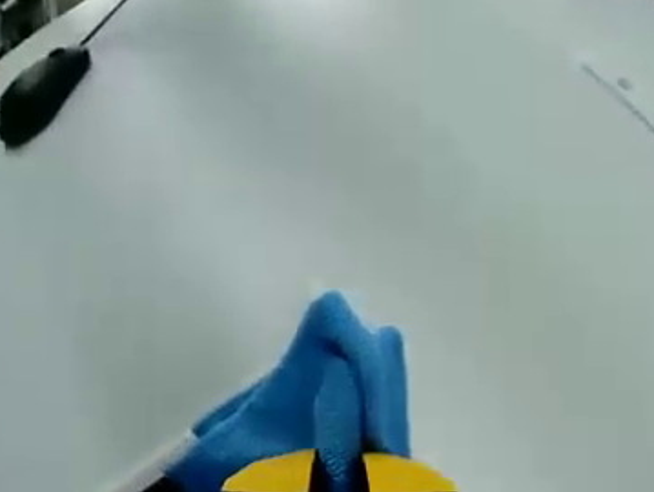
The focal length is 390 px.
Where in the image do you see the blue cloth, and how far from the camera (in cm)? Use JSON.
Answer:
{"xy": [317, 392], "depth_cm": 11.5}

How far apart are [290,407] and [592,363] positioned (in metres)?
0.135

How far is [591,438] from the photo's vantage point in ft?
0.404

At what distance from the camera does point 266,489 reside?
7.8 cm

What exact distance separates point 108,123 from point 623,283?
318 mm

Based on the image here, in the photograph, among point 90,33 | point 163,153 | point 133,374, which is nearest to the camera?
point 133,374

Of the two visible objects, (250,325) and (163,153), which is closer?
(250,325)

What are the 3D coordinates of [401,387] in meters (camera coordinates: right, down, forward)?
(0.025, 0.046, 0.118)

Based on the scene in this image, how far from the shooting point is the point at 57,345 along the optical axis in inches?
5.81

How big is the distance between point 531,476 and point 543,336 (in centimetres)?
6.1

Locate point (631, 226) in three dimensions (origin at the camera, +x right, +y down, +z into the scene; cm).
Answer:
(17.5, -1.6, 17.2)

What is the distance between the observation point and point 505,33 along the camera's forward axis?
0.836 feet

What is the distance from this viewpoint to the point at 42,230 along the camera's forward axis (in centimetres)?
17.8

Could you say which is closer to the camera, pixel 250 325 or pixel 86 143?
pixel 250 325

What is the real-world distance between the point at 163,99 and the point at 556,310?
252mm

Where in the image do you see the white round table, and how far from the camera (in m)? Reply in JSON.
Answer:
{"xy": [441, 144], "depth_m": 0.194}

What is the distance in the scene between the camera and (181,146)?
0.199 metres

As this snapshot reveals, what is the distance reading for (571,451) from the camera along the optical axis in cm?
12.2

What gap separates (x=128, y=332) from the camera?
15.1 cm

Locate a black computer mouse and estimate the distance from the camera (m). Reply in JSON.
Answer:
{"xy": [44, 93], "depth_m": 0.214}
